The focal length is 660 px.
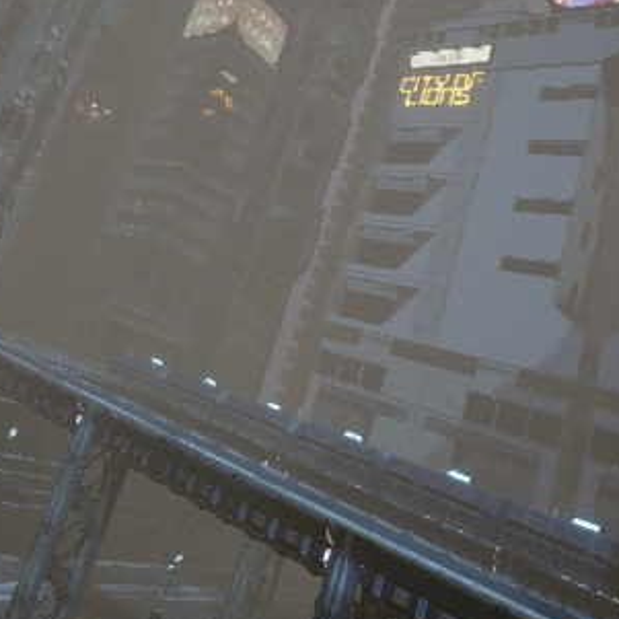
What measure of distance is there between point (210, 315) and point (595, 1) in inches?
1996

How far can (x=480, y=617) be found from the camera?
19.9m

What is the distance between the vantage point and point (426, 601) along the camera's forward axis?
20685mm

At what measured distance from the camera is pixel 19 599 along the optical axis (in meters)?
29.3

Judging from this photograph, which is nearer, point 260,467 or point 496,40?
point 260,467

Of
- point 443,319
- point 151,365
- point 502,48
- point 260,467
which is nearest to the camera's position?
point 260,467

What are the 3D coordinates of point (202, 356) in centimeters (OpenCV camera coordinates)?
(-1174, 473, 7164)

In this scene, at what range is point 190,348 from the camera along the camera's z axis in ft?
236

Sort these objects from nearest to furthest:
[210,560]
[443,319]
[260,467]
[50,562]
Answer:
[260,467] < [50,562] < [210,560] < [443,319]

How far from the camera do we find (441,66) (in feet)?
243

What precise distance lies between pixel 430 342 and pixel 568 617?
1830 inches

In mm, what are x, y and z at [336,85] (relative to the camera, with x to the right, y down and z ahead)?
(3169, -27001, 77055)

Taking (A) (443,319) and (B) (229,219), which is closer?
(A) (443,319)

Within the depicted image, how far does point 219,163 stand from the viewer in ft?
237

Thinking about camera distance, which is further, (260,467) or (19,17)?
(19,17)

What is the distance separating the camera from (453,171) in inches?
2774

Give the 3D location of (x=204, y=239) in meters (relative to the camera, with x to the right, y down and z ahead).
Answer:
(-11.86, -7.97, 72.64)

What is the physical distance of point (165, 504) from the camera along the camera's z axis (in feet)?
176

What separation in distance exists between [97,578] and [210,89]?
4868 cm

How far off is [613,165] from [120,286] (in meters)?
52.6

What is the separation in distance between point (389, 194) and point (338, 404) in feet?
76.4

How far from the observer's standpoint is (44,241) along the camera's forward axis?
236 feet

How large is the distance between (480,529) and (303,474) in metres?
10.4
